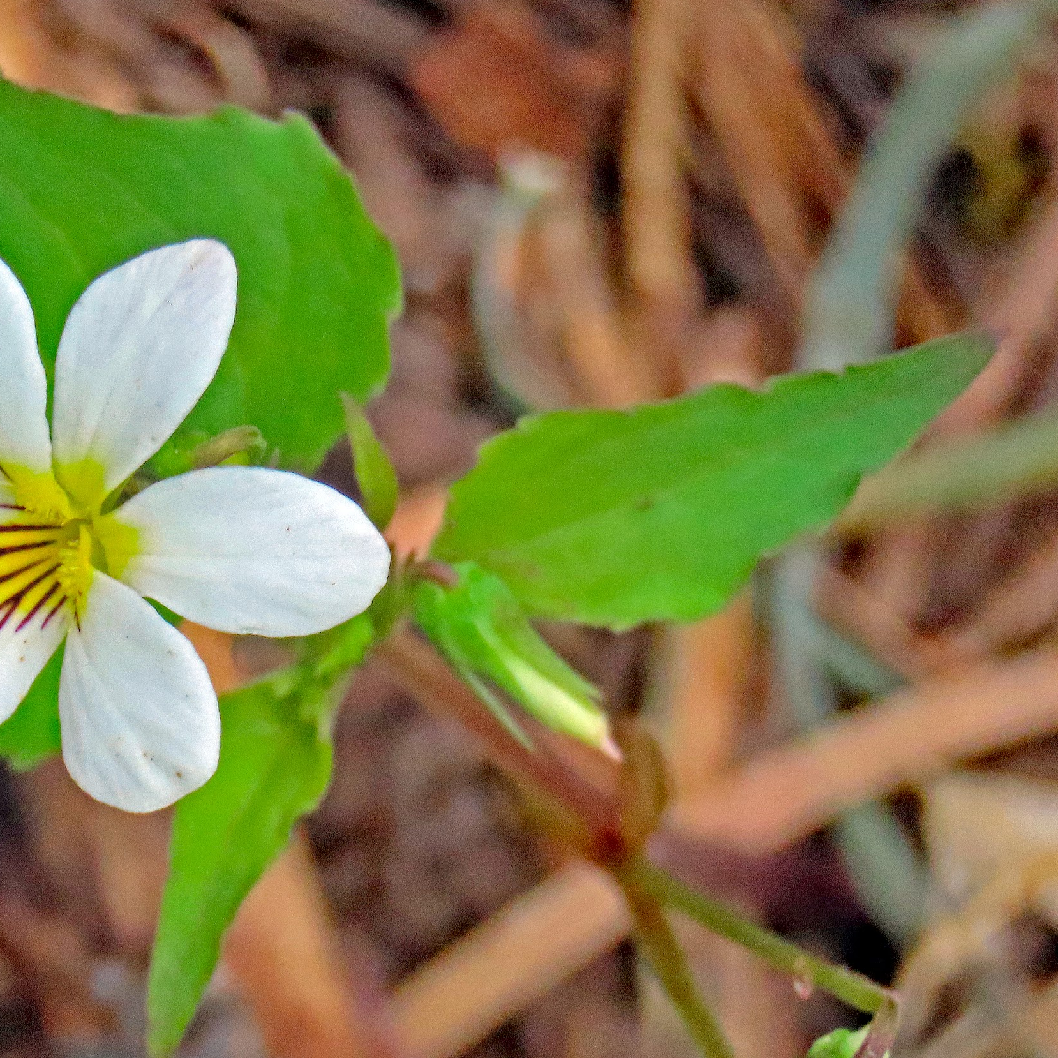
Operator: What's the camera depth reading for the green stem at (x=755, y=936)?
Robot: approx. 81mm
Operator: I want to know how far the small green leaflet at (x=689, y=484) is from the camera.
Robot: approx. 79mm
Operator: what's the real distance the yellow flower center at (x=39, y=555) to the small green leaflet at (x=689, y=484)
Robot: approx. 25mm
